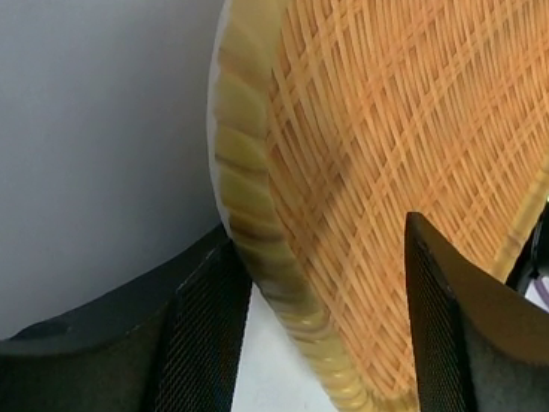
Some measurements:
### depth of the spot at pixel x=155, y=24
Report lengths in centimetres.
11.1

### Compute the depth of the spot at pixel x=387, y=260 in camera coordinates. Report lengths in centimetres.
18.5

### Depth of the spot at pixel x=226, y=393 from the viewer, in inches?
4.9

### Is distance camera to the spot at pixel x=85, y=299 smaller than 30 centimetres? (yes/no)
Yes

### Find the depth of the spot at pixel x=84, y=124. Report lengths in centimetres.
10.7

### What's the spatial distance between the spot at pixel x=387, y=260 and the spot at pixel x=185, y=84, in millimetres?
94

